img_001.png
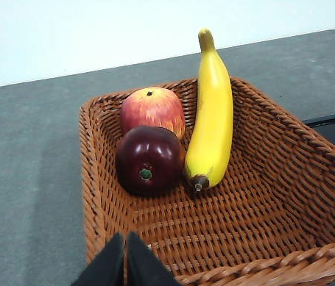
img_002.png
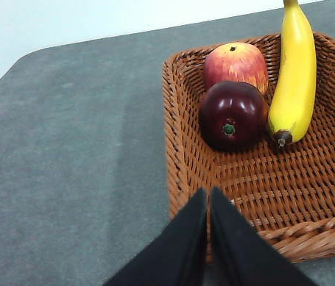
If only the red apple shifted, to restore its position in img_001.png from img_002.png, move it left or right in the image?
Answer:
left
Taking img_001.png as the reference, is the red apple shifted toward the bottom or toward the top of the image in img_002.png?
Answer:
toward the top
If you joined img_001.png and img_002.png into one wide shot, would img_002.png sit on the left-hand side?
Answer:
yes
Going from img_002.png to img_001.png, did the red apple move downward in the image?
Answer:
yes
